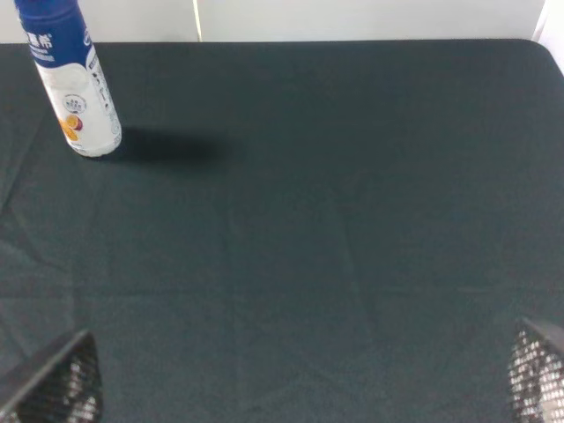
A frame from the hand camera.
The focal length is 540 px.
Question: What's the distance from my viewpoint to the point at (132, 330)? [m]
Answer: 0.396 metres

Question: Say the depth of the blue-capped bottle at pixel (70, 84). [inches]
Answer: 17.5 inches

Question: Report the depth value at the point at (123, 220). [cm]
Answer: 46.4 centimetres

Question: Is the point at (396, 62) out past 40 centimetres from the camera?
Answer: yes

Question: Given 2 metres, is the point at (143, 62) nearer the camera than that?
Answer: yes

